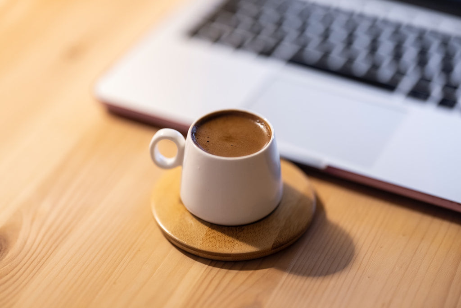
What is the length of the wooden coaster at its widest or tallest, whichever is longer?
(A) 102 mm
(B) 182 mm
(A)
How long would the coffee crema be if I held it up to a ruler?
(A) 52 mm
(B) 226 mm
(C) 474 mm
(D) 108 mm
(A)
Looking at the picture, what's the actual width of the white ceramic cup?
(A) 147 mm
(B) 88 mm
(B)
